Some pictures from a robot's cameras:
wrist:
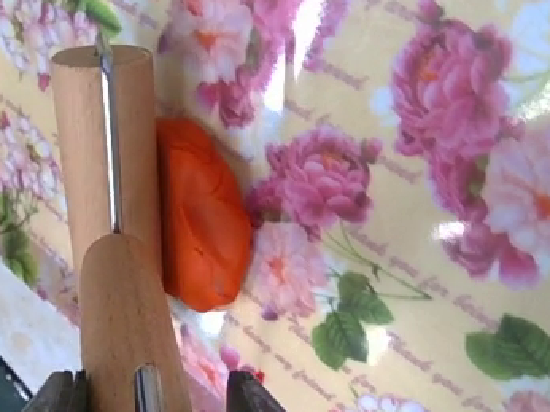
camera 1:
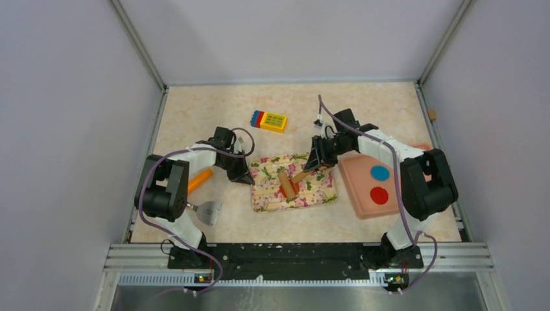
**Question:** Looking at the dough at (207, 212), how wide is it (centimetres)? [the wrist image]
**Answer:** My estimate is 2.8 centimeters.

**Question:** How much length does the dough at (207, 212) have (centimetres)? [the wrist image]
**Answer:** I make the dough at (207, 212) about 6.0 centimeters.

